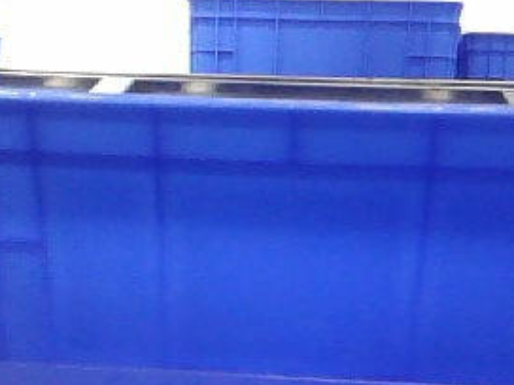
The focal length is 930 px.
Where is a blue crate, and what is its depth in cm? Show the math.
Position in the image: (359, 38)
Edge pixels: (190, 34), (457, 41)
Size in the image = √((457 − 190)² + (41 − 34)²) = 267 px
Physical size ≈ 42.2 cm
Distance = focal length × physical size / size in the image = 930 × 42.2 / 267 = 147.0 cm
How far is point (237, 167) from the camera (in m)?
0.476
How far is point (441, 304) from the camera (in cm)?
50.0
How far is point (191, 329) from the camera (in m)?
0.520
